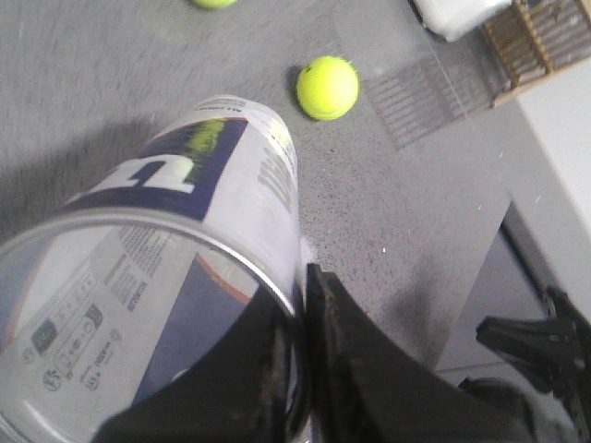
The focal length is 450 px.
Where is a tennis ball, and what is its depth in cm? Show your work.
Position in the image: (327, 88)
Endpoints: (327, 56), (327, 119)
Size in the image = 119 − 56 = 63 px
True size ≈ 6.3 cm
Depth = focal length × true size / size in the image = 450 × 6.3 / 63 = 45.0 cm
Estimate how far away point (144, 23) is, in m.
0.360
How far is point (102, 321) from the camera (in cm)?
14.2
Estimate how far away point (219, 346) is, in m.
0.078
